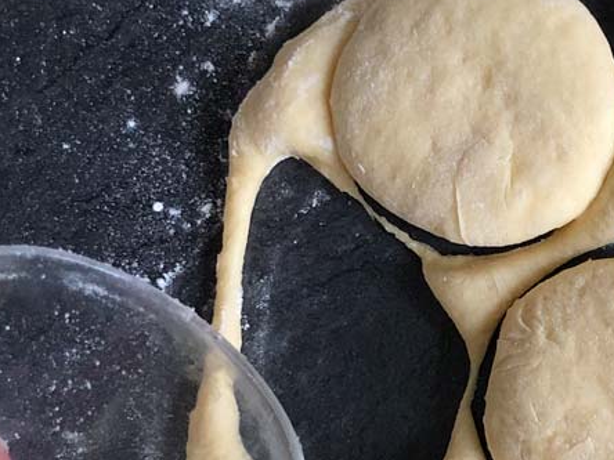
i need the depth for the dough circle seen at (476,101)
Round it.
About 46cm
